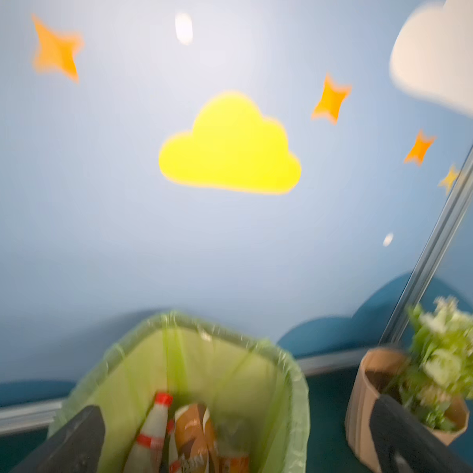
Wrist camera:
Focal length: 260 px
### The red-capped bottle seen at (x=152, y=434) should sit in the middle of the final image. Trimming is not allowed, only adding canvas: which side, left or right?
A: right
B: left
B

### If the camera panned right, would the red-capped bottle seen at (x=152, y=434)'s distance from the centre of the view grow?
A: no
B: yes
B

